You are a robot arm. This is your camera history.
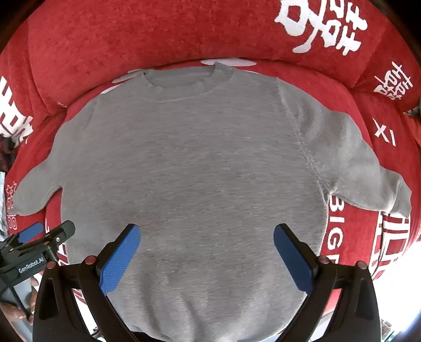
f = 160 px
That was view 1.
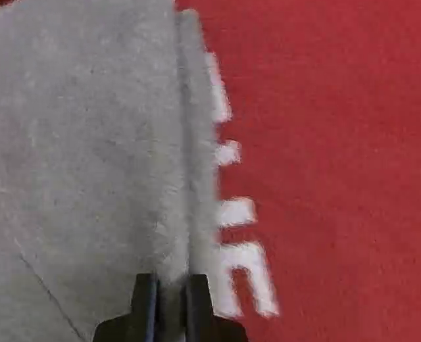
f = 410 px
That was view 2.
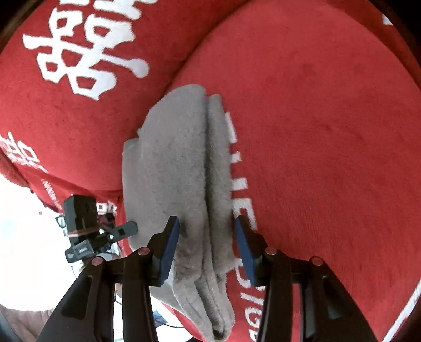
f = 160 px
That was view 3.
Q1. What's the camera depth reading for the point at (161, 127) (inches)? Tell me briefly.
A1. The camera is 5.8 inches from the point at (161, 127).

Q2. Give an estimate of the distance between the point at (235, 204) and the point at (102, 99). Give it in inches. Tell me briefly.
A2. 8.5 inches

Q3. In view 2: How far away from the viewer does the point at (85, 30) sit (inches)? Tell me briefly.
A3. 5.5 inches.

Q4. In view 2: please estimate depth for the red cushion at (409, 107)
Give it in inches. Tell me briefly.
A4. Depth: 4.7 inches.

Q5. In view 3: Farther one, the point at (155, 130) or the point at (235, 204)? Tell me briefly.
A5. Probably the point at (155, 130).

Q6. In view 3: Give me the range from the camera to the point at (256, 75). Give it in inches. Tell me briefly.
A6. Estimated at 4.1 inches.

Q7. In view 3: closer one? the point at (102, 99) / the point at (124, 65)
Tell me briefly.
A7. Going with the point at (124, 65).

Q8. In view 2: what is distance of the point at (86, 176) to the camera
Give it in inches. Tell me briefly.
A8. Around 5.3 inches.

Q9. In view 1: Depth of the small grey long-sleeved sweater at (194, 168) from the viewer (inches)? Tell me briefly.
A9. Depth: 7.8 inches.

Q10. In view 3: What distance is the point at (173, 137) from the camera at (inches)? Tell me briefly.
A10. About 5.3 inches from the camera.

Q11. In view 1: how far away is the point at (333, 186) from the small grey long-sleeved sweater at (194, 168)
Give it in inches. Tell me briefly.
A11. Around 7.7 inches.

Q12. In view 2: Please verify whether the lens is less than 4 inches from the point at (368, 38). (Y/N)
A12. N

